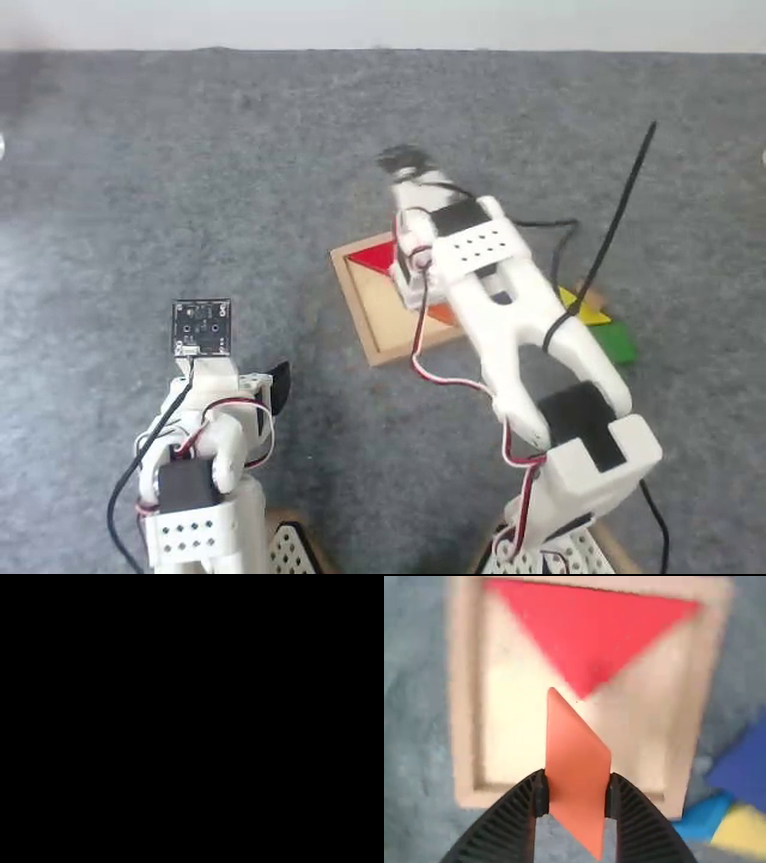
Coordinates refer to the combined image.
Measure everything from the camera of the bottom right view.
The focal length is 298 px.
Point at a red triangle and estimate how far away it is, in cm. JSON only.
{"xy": [590, 639], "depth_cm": 14.3}
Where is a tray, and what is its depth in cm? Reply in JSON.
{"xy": [461, 708], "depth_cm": 15.5}
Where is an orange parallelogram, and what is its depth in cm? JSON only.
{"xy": [577, 751], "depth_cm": 11.9}
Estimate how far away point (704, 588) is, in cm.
13.5
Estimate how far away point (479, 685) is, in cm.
15.2
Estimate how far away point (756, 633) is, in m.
0.141
